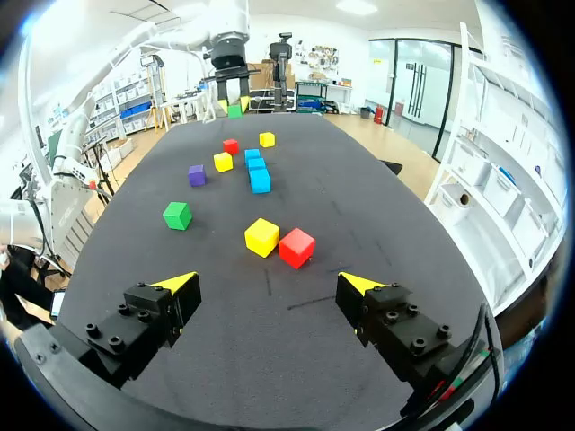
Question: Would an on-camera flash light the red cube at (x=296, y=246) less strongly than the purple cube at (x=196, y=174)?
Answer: no

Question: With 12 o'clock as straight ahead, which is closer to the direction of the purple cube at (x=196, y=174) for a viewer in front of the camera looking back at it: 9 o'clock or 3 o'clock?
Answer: 3 o'clock

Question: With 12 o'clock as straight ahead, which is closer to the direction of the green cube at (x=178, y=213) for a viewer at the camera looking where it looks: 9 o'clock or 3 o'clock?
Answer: 9 o'clock

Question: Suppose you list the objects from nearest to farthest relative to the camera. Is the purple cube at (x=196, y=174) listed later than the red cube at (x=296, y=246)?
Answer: yes

